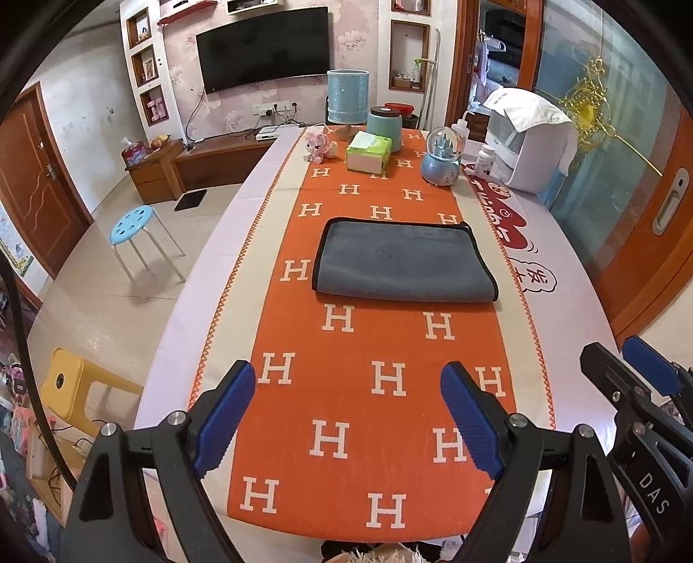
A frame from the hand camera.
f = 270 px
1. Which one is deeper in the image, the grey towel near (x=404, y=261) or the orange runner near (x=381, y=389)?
the grey towel
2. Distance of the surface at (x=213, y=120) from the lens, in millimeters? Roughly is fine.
approximately 1867 mm
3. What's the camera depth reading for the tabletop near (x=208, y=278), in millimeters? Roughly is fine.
approximately 441 mm
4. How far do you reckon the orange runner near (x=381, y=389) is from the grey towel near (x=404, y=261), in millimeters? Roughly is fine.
approximately 219 mm
